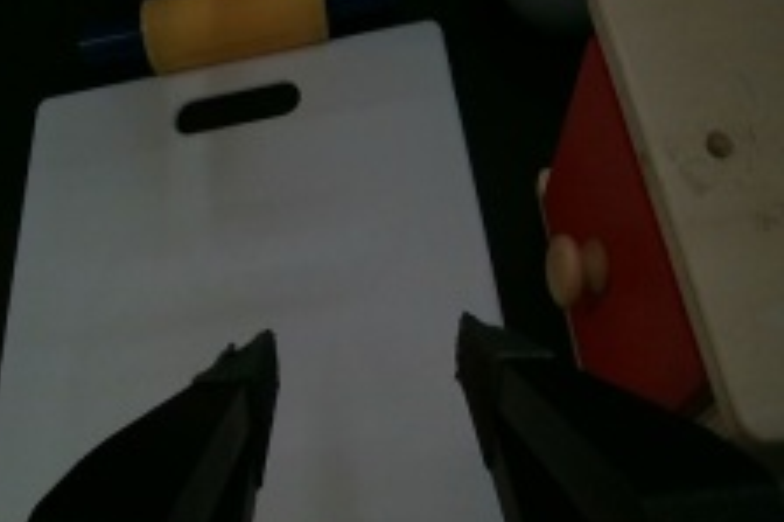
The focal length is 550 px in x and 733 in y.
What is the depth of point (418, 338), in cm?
27.5
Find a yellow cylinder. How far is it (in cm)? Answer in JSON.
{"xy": [271, 12], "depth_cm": 32.5}
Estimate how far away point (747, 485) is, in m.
0.072
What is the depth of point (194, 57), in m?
0.336
